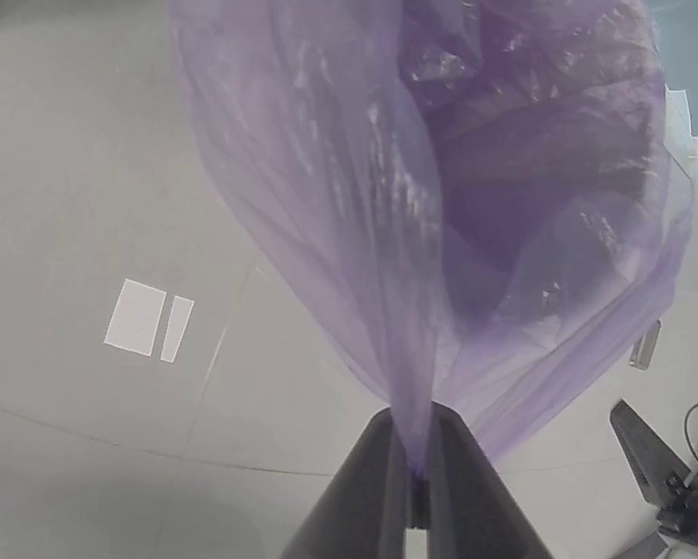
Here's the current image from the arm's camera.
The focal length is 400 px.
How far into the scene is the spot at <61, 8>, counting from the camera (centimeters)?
Approximately 23 centimeters.
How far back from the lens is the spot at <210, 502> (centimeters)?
Roughly 36 centimeters.
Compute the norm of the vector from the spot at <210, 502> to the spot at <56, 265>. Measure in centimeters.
25 centimeters or so.
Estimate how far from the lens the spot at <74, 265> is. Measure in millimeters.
280 millimeters or so.
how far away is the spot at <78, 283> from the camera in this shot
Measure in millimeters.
The depth is 284 millimeters.
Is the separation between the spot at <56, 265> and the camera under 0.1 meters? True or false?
False
